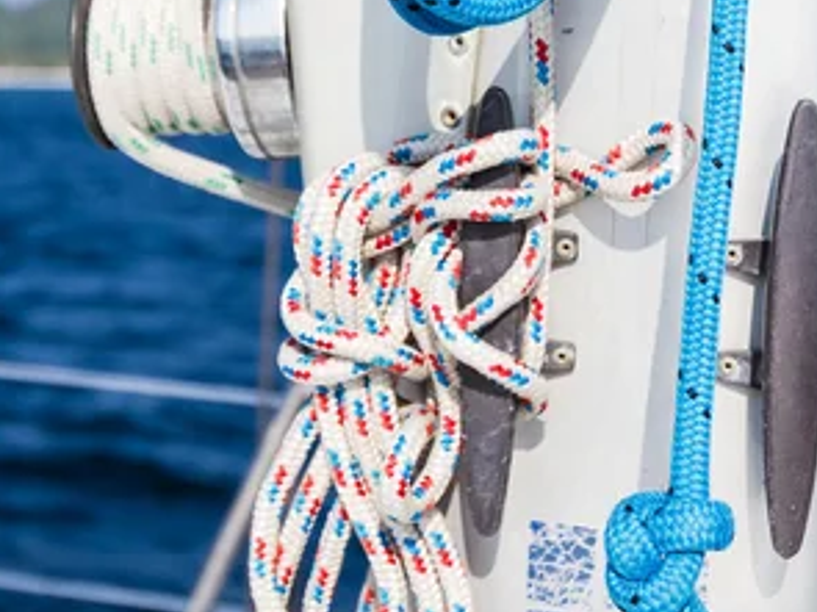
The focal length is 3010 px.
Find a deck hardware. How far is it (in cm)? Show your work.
Position in the image: (793, 325)
Endpoints: (782, 558), (798, 103)
Size in pixels = sqrt((798 - 782)^2 + (558 - 103)^2) = 455 px
True size: about 20.9 cm
Depth = focal length * true size / size in pixels = 3010 * 20.9 / 455 = 138.3 cm
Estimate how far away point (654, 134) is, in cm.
138.3
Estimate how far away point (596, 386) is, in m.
1.420
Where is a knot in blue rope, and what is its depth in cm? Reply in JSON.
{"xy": [674, 596], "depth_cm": 131.3}
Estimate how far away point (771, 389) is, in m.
1.379
